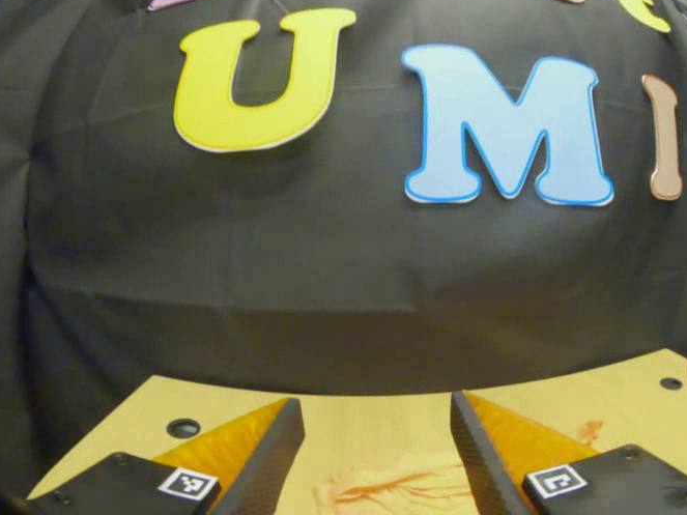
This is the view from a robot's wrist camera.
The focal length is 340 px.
pixel column 397, row 467 depth value ... 13.2 in
larger camera distance pixel column 564, row 282 or pixel column 117, row 297 ... pixel column 117, row 297
camera depth of pixel column 584, row 359 ... 19.1 in
depth of pixel column 366, row 31 ... 15.0 in
pixel column 623, row 360 camera range ... 19.1 in
distance from camera to pixel column 173, row 254 ... 20.0 in
